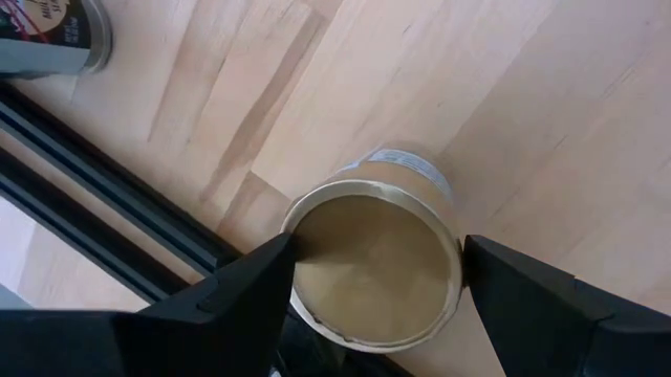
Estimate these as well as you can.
**Question:** What's the camera's distance to the point at (231, 231)? Roughly is fine.
**Answer:** 0.25m

**Question:** What's the camera's distance to the point at (95, 102)? Roughly is fine.
**Answer:** 0.24m

**Question:** Less than 0.4m from the camera: is that where the point at (602, 184) is? (Y/N)
**Answer:** Y

**Question:** What depth would a depth sensor at the camera report for the point at (305, 137)? Roughly is fine.
**Answer:** 0.21m

**Question:** depth of the point at (470, 16)
Roughly is fine.
**Answer:** 0.17m

